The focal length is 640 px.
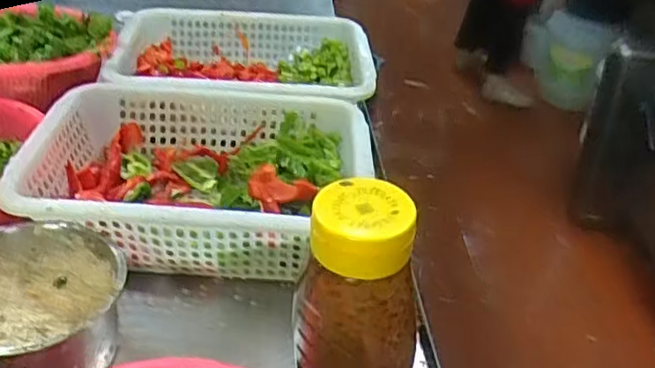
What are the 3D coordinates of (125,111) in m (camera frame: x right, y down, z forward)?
(-0.209, -0.075, 0.662)

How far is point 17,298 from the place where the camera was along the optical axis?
1.601 ft

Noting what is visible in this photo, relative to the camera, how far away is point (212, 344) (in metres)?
0.51

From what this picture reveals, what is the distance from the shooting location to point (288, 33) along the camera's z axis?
85.8 cm

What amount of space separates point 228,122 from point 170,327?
0.808 ft

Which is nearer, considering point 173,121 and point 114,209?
point 114,209

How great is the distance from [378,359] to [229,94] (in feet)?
1.20

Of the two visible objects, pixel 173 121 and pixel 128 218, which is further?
pixel 173 121

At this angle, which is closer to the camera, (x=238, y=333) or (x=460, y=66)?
(x=238, y=333)

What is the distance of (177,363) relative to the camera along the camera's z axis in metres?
0.42

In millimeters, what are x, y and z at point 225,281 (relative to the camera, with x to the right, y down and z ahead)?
(-90, 86, 561)

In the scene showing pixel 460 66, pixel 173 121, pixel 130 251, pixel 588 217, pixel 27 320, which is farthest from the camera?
pixel 460 66

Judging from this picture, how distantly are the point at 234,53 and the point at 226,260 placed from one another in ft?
1.31

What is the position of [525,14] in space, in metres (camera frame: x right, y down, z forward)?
(0.765, -0.654, 2.456)

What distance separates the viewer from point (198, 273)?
1.828ft

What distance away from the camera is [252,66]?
33.53 inches

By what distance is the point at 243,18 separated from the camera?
0.83 meters

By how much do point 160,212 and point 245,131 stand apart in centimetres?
21.5

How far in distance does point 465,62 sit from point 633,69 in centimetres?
72.3

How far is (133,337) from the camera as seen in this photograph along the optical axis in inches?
19.79

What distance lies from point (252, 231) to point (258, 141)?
0.600ft

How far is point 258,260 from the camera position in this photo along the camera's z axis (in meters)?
0.54

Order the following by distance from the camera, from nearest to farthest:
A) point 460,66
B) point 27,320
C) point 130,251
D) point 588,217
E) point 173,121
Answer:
point 27,320 < point 130,251 < point 173,121 < point 588,217 < point 460,66
